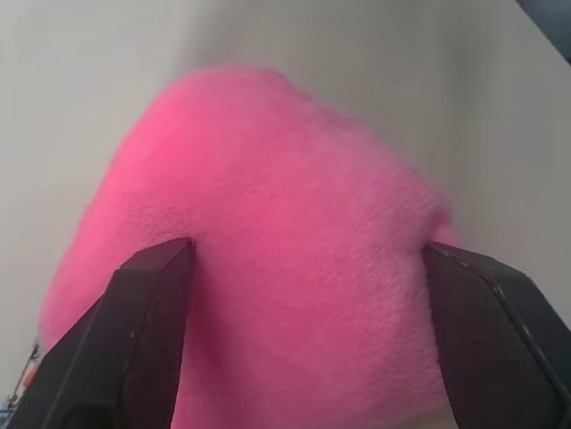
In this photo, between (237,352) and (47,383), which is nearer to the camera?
(47,383)

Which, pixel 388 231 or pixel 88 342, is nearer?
pixel 88 342

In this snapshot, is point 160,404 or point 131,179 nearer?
point 160,404

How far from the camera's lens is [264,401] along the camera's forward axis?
3.57 inches

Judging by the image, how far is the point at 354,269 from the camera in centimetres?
8.7

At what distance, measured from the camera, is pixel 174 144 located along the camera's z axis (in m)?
0.104

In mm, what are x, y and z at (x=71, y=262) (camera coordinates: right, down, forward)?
(-51, 11, 115)

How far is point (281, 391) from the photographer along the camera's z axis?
0.294 ft

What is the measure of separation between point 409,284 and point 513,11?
0.170 meters

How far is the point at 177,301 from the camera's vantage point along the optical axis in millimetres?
80

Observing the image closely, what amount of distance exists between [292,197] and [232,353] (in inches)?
1.27

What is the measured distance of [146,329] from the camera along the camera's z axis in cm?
6.9

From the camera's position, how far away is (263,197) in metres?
0.095

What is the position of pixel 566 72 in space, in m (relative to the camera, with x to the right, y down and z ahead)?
(0.106, -0.054, 0.186)

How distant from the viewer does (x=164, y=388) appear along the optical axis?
0.074m

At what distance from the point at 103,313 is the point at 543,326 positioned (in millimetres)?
61

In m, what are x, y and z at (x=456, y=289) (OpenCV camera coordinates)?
(0.028, 0.012, 0.080)

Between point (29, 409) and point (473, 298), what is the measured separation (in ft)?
0.213

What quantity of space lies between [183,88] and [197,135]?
0.067ft

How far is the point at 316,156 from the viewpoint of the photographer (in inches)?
3.79

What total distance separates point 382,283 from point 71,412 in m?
0.053
